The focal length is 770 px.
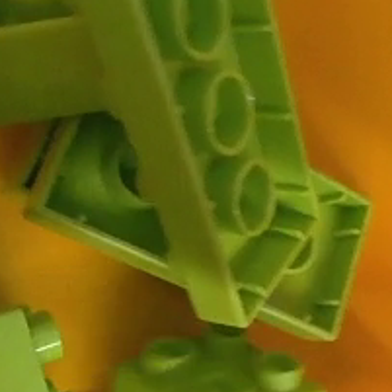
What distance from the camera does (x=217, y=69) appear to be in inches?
4.56

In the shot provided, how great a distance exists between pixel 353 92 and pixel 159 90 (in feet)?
0.20

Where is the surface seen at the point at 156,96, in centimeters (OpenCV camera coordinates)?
(-0.5, -1.3, 10.9)

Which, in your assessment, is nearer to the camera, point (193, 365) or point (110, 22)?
point (110, 22)

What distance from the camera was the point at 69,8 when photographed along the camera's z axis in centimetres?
12.0

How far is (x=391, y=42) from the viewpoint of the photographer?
0.462ft

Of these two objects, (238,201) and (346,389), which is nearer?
(238,201)

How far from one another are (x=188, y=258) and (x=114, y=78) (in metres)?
0.03

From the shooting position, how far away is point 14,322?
0.449 feet

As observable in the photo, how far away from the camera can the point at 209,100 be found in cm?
11.3

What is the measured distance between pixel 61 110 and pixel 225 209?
0.03m

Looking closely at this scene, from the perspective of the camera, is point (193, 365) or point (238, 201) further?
point (193, 365)

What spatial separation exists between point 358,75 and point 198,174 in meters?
0.05

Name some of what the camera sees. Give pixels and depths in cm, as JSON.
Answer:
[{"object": "long light green lego", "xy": [192, 94], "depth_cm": 11.4}]

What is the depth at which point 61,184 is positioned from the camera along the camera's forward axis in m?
0.14

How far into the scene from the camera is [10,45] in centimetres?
12.3

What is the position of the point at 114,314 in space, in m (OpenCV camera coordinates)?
(-0.018, 0.027, 0.176)

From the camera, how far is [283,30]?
172mm
